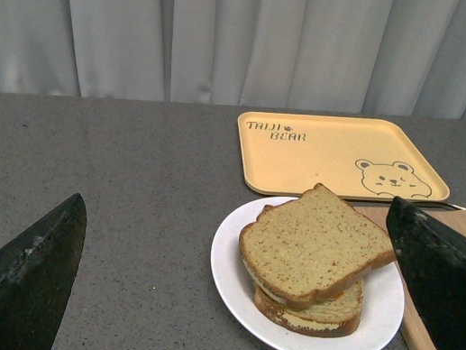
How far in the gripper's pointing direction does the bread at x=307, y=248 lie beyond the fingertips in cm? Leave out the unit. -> 18.0
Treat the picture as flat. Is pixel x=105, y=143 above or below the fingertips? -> above
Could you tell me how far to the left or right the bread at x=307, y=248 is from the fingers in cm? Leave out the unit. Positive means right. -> 9.8
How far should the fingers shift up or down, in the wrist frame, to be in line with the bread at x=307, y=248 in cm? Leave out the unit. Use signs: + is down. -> 20.7
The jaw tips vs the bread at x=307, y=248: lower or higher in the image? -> higher
